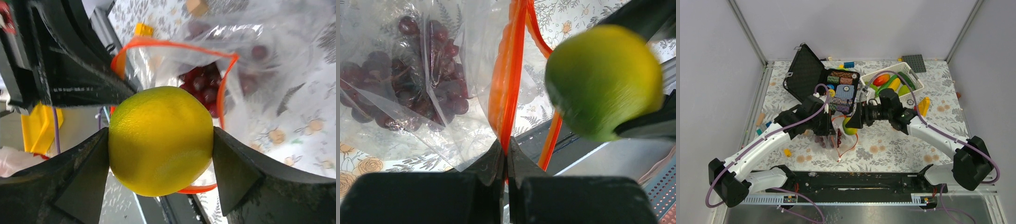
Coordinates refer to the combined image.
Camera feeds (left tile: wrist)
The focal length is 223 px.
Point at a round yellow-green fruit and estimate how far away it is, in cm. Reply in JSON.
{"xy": [161, 139], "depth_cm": 11.9}
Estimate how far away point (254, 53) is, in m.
0.304
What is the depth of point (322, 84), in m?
0.245
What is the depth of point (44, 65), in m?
0.160
